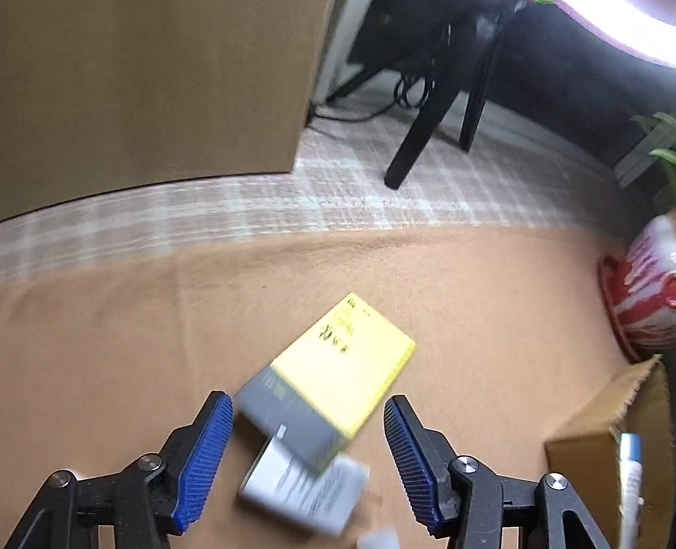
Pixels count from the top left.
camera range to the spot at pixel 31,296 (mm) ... 125
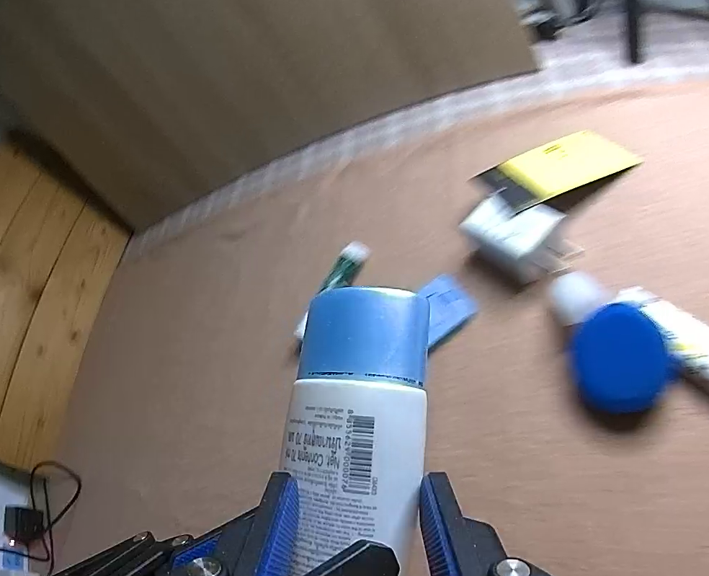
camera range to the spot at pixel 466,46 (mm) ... 333
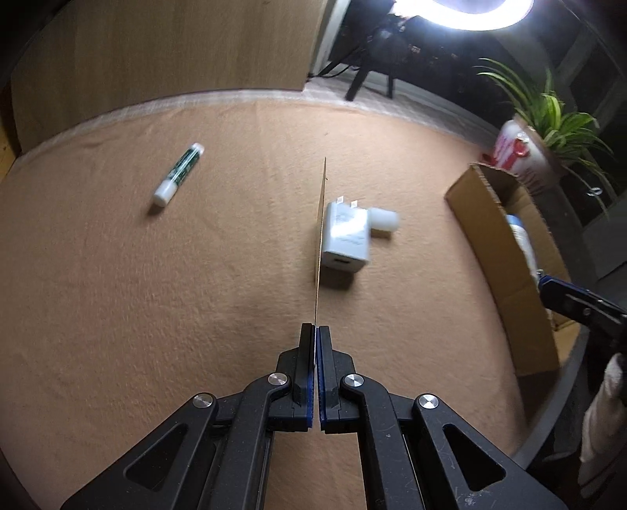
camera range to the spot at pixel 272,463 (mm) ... 115
